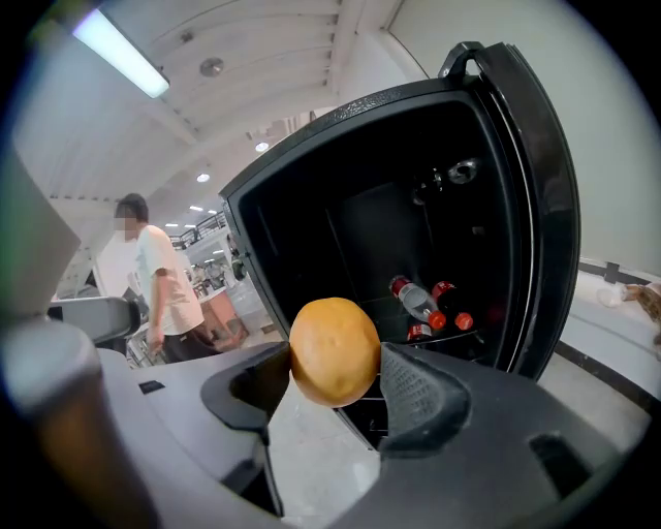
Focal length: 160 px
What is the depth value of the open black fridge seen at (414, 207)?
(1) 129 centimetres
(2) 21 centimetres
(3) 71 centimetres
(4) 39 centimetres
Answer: (4)
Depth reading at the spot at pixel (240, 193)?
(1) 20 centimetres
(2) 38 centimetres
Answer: (1)
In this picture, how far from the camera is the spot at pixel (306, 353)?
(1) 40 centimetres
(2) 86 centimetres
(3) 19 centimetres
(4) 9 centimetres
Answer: (4)
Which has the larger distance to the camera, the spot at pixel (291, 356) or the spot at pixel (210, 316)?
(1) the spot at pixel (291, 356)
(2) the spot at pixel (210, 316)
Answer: (2)
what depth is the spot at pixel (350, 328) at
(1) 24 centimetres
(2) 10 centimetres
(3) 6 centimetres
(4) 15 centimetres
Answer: (2)
